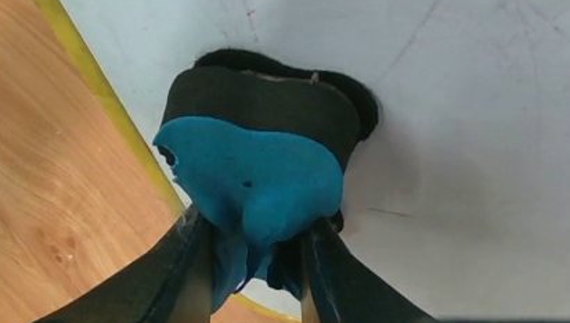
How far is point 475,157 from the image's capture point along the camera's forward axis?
118 millimetres

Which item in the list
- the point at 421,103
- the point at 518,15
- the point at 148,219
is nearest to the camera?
the point at 518,15

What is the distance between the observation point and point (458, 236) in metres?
0.14

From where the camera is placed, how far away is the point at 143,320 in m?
0.08

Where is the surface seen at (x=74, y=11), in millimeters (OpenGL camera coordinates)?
(-42, 30, -116)

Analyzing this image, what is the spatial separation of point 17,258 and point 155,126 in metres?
0.21

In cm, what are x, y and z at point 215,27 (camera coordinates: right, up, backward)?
(-1.3, 2.5, -10.9)

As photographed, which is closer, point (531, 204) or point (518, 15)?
point (518, 15)

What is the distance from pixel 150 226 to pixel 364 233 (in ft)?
0.51

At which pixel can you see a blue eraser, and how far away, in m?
[256, 172], 0.115 m

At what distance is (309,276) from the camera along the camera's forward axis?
10.5cm

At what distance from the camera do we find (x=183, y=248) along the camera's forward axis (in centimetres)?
11.1

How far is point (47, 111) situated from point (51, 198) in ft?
0.15

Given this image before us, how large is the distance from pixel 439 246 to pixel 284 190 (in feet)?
0.18

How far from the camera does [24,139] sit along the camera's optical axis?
308 millimetres

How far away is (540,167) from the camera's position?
114mm

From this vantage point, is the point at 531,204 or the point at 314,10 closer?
the point at 314,10

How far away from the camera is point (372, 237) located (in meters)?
0.16
